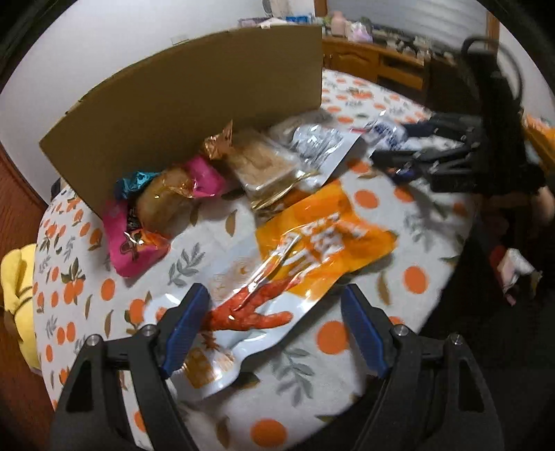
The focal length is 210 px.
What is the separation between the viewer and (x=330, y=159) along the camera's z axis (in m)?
0.179

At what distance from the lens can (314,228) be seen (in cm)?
14.0

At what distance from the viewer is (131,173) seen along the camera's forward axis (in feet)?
0.520

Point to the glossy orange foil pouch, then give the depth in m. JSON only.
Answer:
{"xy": [326, 235], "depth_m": 0.136}

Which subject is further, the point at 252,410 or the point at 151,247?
the point at 151,247

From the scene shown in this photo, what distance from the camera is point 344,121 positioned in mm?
236

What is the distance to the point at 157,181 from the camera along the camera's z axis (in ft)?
0.491

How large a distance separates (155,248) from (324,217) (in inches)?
5.02

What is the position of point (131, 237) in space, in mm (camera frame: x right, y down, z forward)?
(-114, 5, 141)

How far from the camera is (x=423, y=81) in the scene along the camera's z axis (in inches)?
21.33

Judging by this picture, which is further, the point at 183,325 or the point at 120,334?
the point at 120,334

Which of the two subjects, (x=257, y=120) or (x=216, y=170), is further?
(x=257, y=120)

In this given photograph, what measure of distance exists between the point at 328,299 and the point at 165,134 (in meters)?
0.186

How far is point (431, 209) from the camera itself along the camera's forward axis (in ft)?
0.504

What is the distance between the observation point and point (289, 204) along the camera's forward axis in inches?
6.65

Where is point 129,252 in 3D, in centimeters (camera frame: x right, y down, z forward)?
(-11.3, 1.7, 13.5)

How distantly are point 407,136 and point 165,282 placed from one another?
10.99 inches

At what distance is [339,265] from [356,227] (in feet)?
0.093

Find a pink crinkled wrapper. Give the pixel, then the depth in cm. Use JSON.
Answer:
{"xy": [130, 239], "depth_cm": 14.0}
